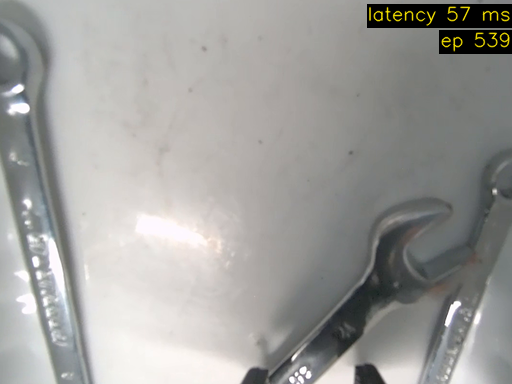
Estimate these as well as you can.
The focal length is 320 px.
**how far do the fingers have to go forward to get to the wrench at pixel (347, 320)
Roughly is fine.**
Approx. 7mm.

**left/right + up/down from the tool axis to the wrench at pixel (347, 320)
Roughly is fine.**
The offset is 13mm right and 14mm up.

